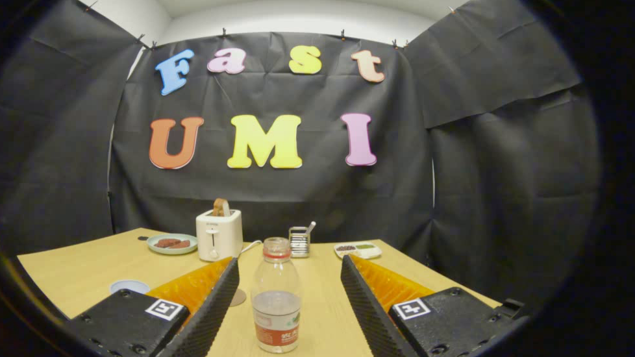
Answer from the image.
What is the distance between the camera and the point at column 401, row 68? It's about 111.9 cm away.
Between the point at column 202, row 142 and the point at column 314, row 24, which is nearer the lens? Looks like the point at column 202, row 142.
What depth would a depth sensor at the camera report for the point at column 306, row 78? Looks like 104.2 cm.
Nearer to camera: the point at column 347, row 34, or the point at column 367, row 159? Going with the point at column 367, row 159.
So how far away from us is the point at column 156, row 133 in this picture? Close to 90.7 cm.
